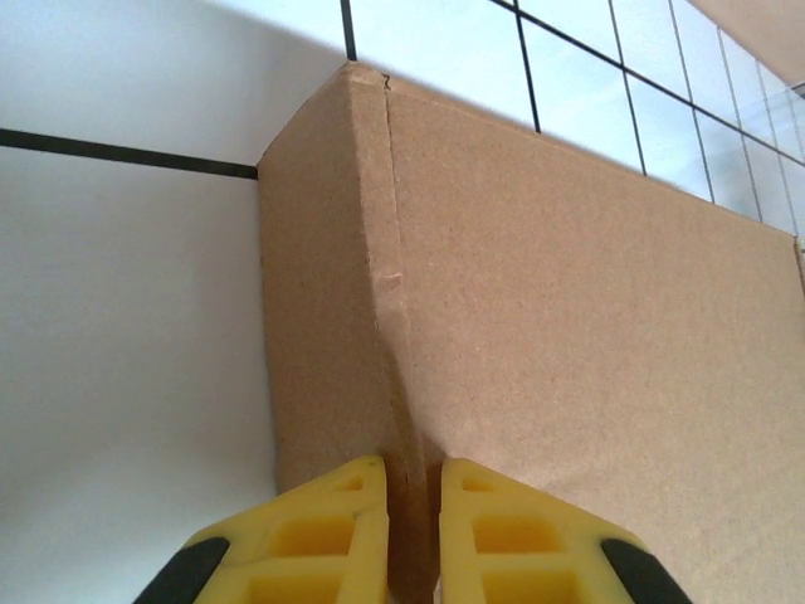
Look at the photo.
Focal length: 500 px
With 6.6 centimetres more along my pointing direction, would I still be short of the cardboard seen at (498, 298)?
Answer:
no
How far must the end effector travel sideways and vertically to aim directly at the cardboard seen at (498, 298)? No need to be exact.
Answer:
2 centimetres to the right and 2 centimetres up.
